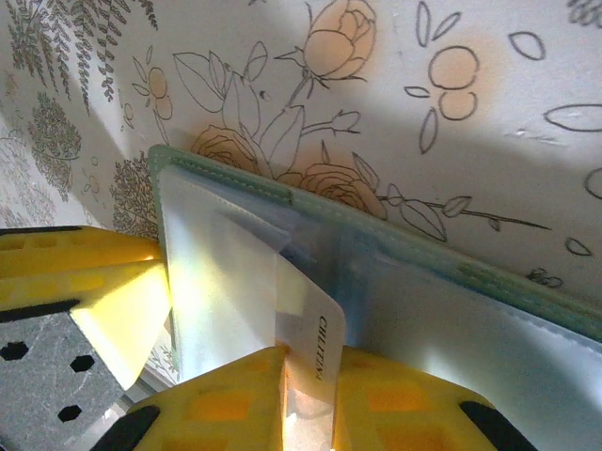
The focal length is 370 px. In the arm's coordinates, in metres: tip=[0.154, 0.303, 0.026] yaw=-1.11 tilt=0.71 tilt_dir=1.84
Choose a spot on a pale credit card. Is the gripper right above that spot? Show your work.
Pale credit card: pixel (316, 344)
Spot straight below the gripper: (308, 365)
Gap right in the image ≈ 0.005 m
Gap up in the image ≈ 0.010 m
Image right, in the arm's axes = (cos(yaw), sin(yaw)) = (cos(-1.11), sin(-1.11)) = (0.445, -0.896)
Image up, in the arm's axes = (-sin(yaw), cos(yaw)) = (0.896, 0.445)
Move = gap right × image right + gap up × image up = 0.005 × (0.445, -0.896) + 0.010 × (0.896, 0.445) = (0.011, 0.000) m
New position = tip + move = (0.154, 0.303) + (0.011, 0.000) = (0.165, 0.303) m
Distance to move = √(0.011² + 0.000²) = 0.011 m
Lined up (within 0.02 m)? 0.011 < 0.02, so yes
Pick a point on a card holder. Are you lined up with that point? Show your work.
Card holder: pixel (452, 310)
Spot straight below the gripper: (308, 365)
Gap right in the image ≈ 0.030 m
Gap up in the image ≈ 0.021 m
Image right, in the arm's axes = (cos(yaw), sin(yaw)) = (cos(-1.11), sin(-1.11)) = (0.445, -0.896)
Image up, in the arm's axes = (-sin(yaw), cos(yaw)) = (0.896, 0.445)
Move = gap right × image right + gap up × image up = 0.030 × (0.445, -0.896) + 0.021 × (0.896, 0.445) = (0.032, -0.018) m
New position = tip + move = (0.154, 0.303) + (0.032, -0.018) = (0.186, 0.285) m
Distance to move = √(0.032² + (-0.018)²) = 0.037 m
Lined up (within 0.02 m)? 0.037 ≥ 0.02, so no
